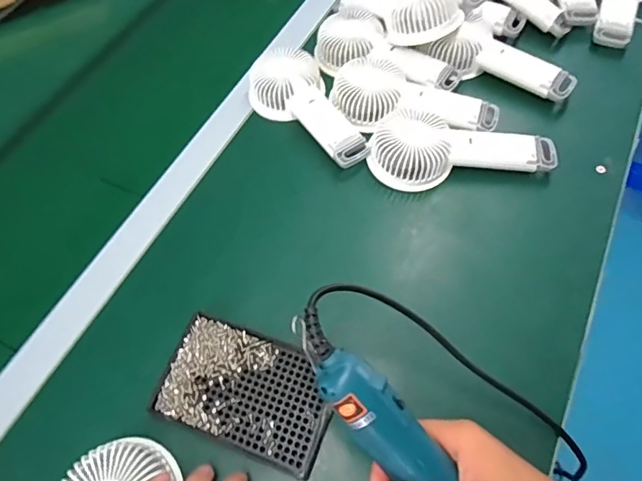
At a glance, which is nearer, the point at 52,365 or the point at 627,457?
the point at 52,365

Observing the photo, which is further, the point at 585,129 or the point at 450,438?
the point at 585,129

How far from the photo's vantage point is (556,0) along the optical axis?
1.982 ft

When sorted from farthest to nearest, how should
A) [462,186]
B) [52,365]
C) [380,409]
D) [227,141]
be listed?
[227,141] → [462,186] → [52,365] → [380,409]

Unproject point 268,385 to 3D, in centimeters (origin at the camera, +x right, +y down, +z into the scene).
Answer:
(-4.4, 11.7, 41.0)

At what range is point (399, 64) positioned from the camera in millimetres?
556

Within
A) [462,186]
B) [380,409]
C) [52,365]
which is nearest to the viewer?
[380,409]

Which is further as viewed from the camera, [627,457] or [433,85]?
[627,457]

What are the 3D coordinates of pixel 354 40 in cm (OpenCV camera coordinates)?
(3.9, -23.7, 55.7)

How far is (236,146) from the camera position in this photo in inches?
21.58

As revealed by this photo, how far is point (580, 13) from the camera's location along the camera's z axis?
0.58 metres

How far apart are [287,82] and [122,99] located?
0.50 m

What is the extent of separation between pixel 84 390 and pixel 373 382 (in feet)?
0.81

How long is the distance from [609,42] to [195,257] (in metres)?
0.54

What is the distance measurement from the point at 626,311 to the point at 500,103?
0.84 metres

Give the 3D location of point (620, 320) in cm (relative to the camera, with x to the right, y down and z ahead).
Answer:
(68.0, 17.8, 114.9)

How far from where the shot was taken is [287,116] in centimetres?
54.4

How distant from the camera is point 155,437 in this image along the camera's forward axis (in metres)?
0.40

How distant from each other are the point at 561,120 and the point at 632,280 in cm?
83.6

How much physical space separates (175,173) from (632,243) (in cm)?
115.4

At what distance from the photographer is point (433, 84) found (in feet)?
1.78

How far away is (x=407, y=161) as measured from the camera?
1.592 feet

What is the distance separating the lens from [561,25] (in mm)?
574
